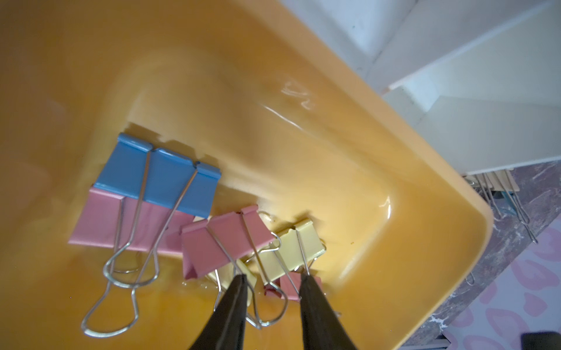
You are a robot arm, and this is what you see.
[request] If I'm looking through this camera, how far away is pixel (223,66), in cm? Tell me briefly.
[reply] Roughly 9.4 centimetres from the viewpoint.
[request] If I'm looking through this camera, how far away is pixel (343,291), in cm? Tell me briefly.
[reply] Roughly 19.7 centimetres from the viewpoint.
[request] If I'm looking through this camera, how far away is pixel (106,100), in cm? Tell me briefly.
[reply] Roughly 8.6 centimetres from the viewpoint.
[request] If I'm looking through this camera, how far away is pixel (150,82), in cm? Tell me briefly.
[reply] Roughly 9.1 centimetres from the viewpoint.
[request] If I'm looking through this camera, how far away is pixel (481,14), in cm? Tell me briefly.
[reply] Roughly 6.5 centimetres from the viewpoint.
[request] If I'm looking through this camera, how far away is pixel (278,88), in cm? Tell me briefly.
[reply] Roughly 9.6 centimetres from the viewpoint.
